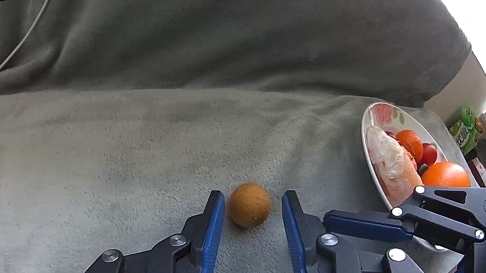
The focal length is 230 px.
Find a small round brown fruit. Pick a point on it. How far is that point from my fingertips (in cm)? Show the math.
Where the fingertips would meet: pixel (253, 197), depth ≈ 13.1 cm
Small round brown fruit: pixel (248, 200), depth ≈ 12.5 cm
Forward = object depth - fingertip depth = 12.5 - 13.1 = -0.6 cm
Right of the fingertips ≈ -0.2 cm
Down from the fingertips ≈ 0.0 cm
Straight-line distance = sqrt(forward^2 + right^2 + down^2) = sqrt((-0.6)^2 + (-0.2)^2 + 0.0^2) = 0.6 cm
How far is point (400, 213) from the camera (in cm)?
11.3
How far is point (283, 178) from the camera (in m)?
0.162
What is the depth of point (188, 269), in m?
0.068
